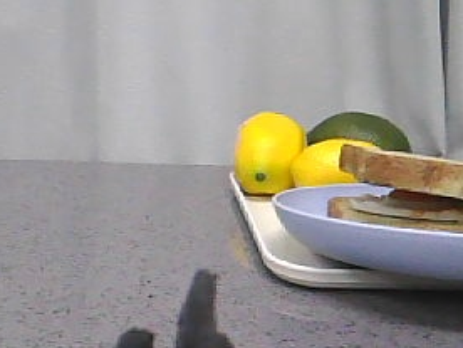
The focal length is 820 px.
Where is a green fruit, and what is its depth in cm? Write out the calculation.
Pixel: (361, 131)
Opposite edges: (315, 126), (405, 134)
Span in pixels = √((405 - 315)² + (134 - 126)²) = 90 px
True span ≈ 7.4 cm
Distance = focal length × true span / span in pixels = 820 × 7.4 / 90 = 67.4 cm
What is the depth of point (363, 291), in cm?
49.0
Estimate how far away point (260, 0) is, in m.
0.767
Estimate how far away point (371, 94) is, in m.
0.796
